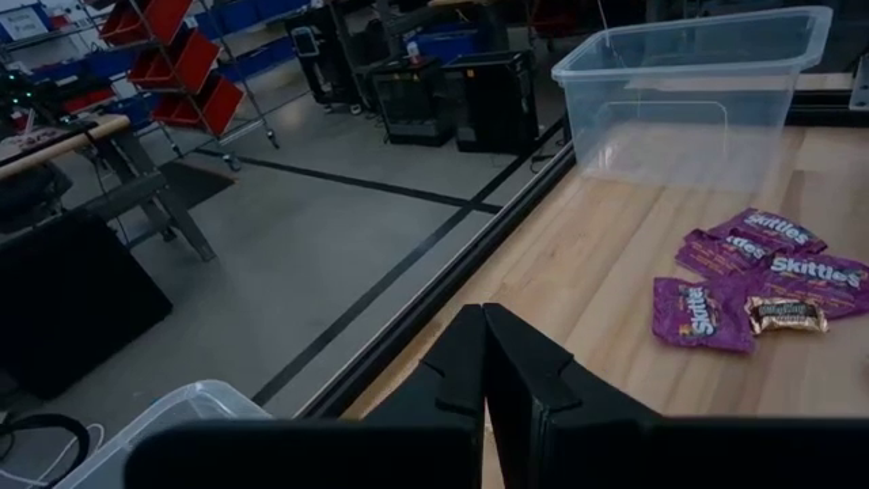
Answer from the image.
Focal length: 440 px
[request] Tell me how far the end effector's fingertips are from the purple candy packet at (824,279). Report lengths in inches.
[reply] About 15.8in
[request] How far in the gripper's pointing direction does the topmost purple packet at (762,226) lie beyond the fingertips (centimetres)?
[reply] About 31.0cm
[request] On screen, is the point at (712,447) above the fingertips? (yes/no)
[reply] No
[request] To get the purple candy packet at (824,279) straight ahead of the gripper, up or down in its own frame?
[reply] Down
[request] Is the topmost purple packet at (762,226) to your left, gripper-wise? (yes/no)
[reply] No
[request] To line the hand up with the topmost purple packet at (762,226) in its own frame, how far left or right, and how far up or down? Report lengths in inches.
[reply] Right 12.0in and down 2.7in
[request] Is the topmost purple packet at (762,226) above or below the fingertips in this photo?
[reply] Above
